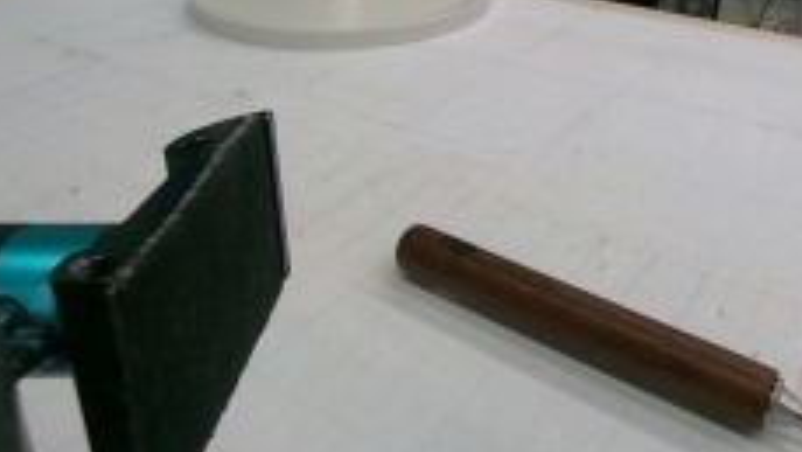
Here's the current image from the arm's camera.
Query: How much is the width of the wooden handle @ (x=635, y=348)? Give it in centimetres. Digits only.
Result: 1.8
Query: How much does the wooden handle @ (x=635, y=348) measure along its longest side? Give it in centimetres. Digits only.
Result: 12.1
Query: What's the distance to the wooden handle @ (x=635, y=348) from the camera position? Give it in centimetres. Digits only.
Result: 21.2
